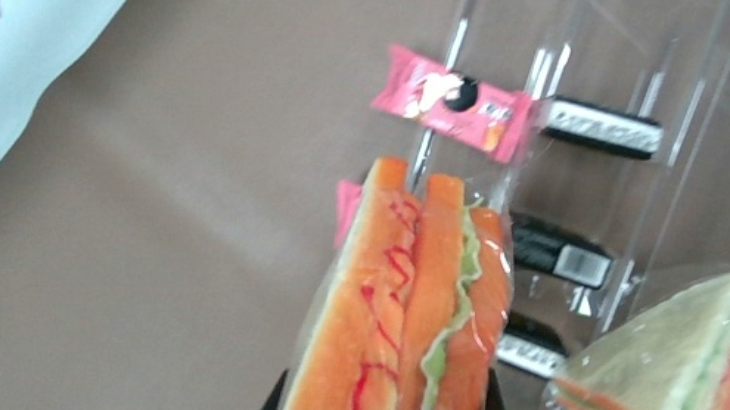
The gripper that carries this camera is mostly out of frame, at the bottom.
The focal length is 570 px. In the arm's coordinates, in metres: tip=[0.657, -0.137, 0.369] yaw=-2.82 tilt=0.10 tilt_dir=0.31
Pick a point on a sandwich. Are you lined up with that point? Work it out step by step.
Sandwich: at (391, 359)
Where the gripper would land: (392, 392)
Offset right in the picture ≈ 0.004 m
Offset up in the picture ≈ 0.020 m
Picture right, in the arm's axes = (cos(yaw), sin(yaw)) = (cos(-2.82), sin(-2.82)) = (-0.949, -0.316)
Picture up, in the arm's axes = (-sin(yaw), cos(yaw)) = (0.316, -0.949)
Move = offset right × picture right + offset up × picture up = 0.004 × (-0.949, -0.316) + 0.020 × (0.316, -0.949) = (0.003, -0.020) m
Target = tip + move = (0.657, -0.137) + (0.003, -0.020) = (0.660, -0.157) m
Distance to move = √(0.003² + (-0.020)²) = 0.02022 m
Lined up (within 0.02 m)? 0.02022 ≥ 0.02, so no
